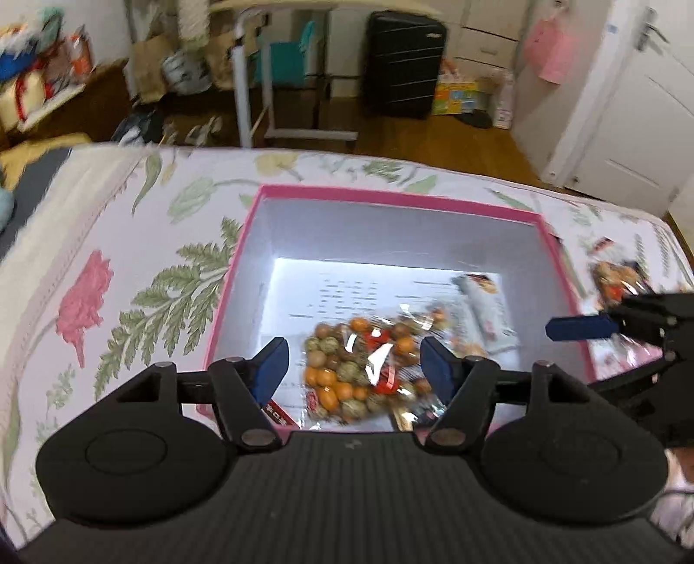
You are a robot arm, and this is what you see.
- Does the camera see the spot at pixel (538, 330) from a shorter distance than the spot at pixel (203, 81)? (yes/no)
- yes
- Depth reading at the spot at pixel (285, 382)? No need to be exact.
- 285 millimeters
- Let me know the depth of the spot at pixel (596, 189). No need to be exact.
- 1259 millimeters
